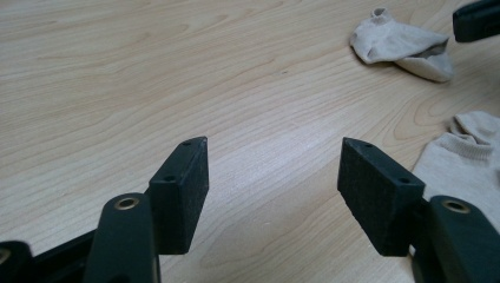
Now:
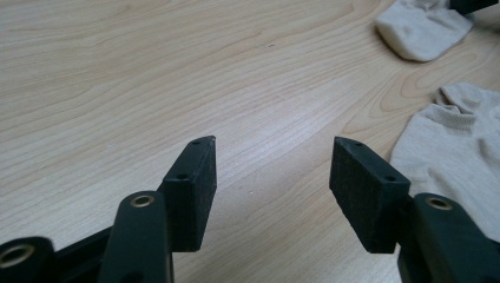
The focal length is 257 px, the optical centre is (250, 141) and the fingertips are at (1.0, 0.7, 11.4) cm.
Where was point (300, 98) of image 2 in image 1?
[314, 125]
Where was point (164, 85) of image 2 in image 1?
[181, 112]
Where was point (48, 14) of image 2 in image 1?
[74, 43]
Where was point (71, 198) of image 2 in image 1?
[90, 227]
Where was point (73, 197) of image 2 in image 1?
[92, 225]
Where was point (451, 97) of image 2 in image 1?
[465, 126]
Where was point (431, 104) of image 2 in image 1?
[445, 133]
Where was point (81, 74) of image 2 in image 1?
[102, 101]
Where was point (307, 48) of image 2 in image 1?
[319, 75]
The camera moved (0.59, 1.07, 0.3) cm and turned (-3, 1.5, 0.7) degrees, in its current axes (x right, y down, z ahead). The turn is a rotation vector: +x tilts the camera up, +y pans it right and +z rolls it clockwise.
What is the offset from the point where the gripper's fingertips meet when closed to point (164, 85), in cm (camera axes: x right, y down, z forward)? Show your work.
Same point in image 1: (181, 112)
Lens distortion: small
With the camera's turn undone = (181, 112) rotated by (3, -1.5, -0.7) degrees = (173, 99)
Parallax in y = 99 - 85 = 14 px
Pixels from centre = 99 - 141 = -42 px
Depth = (focal length · move down - pixels from centre · move ahead) / parallax = (257 · 1.07 - (-42) · 0.3) / 14 = (274.99 - (-12.6)) / 14 = 287.59 / 14 = 20.5 cm
Right of the camera = (x - centre x) · depth / focal length = (164 - 250) · 20.5 / 257 = -6.9 cm
Down from the camera = (y - centre y) · depth / focal length = (85 - 141) · 20.5 / 257 = -4.5 cm
From the fingertips = (right, down, depth) - fingertips = (-6.9, -4.5, 20.5) - (1.0, 0.7, 11.4) = (-7.9, -5.2, 9.1) cm
Would the fingertips close on that exact spot? no
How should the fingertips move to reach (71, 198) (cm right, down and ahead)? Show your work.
Same point in image 1: (90, 227)
Lens distortion: small
With the camera's turn undone = (90, 227) rotated by (3, -1.5, -0.7) degrees = (84, 216)
Parallax in y = 216 - 198 = 18 px
Pixels from centre = 216 - 141 = 75 px
Depth = (focal length · move down - pixels from centre · move ahead) / parallax = (257 · 1.07 - 75 · 0.3) / 18 = (274.99 - 22.5) / 18 = 252.49 / 18 = 14.0 cm
Right of the camera = (x - centre x) · depth / focal length = (71 - 250) · 14.0 / 257 = -9.8 cm
Down from the camera = (y - centre y) · depth / focal length = (198 - 141) · 14.0 / 257 = 3.1 cm
From the fingertips = (right, down, depth) - fingertips = (-9.8, 3.1, 14.0) - (1.0, 0.7, 11.4) = (-10.8, 2.4, 2.6) cm
Would the fingertips close on that exact spot? no
